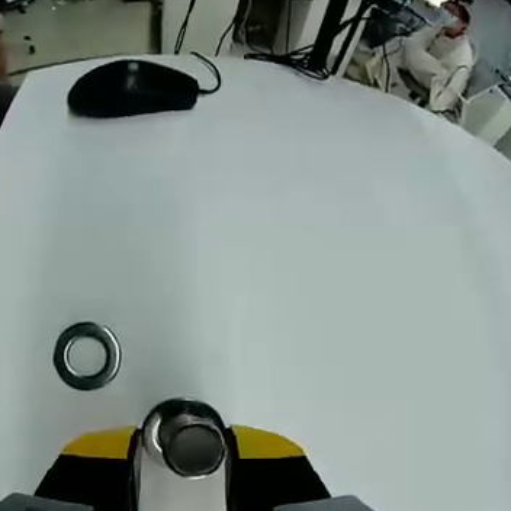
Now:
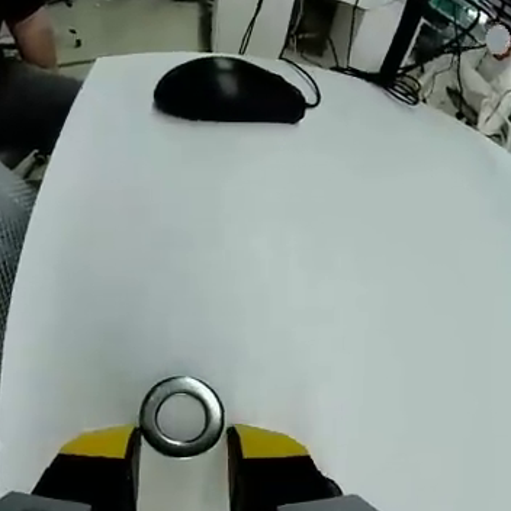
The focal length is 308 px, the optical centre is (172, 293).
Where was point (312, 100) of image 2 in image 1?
[211, 86]
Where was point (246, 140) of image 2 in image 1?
[146, 129]
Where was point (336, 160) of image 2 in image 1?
[230, 136]
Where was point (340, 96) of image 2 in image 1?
[245, 80]
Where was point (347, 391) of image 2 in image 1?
[233, 329]
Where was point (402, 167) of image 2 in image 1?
[304, 135]
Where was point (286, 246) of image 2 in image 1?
[172, 211]
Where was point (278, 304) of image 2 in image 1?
[162, 258]
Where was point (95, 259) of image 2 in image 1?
[18, 238]
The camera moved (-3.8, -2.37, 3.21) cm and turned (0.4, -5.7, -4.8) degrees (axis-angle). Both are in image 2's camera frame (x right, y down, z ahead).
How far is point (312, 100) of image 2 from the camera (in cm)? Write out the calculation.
In image 1: (211, 86)
Lens distortion: too large to triangulate
Depth by eye ≈ 20.9 cm
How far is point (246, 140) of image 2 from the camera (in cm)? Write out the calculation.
In image 1: (146, 129)
Lens distortion: too large to triangulate
Depth by eye ≈ 18.6 cm
